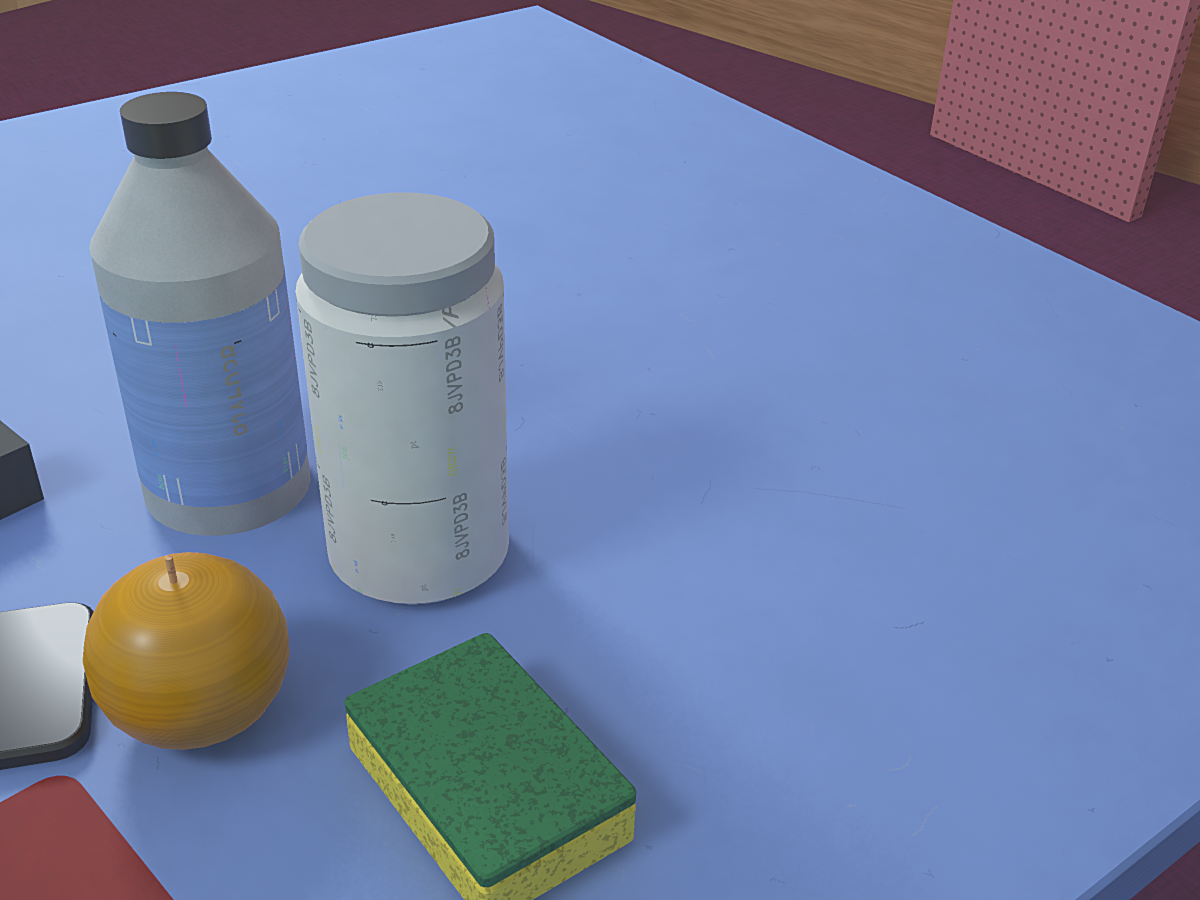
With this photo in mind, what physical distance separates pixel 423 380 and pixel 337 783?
0.453 feet

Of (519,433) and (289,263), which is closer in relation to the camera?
(519,433)

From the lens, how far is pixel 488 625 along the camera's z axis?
0.52 meters

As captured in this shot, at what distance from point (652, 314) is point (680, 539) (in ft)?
0.60

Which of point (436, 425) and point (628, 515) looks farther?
point (628, 515)

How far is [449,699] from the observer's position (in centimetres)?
45.5

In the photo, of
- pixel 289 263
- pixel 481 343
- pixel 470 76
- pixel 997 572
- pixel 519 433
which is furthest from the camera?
pixel 470 76

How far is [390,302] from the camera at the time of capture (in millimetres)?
447

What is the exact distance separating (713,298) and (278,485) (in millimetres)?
271

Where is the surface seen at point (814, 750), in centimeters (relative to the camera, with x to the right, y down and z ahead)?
(7.4, 10.4, 47.4)

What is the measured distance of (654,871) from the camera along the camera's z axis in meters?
0.43

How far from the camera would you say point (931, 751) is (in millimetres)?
475

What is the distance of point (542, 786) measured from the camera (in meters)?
0.43

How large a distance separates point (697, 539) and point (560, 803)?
0.17m

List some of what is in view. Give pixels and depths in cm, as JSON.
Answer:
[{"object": "bottle", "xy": [199, 329], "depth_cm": 50.4}, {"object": "sponge", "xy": [490, 772], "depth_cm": 43.1}]

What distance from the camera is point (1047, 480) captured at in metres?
0.60

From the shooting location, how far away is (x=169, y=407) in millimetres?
523

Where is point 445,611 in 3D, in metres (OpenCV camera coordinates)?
(-0.059, 0.062, 0.526)
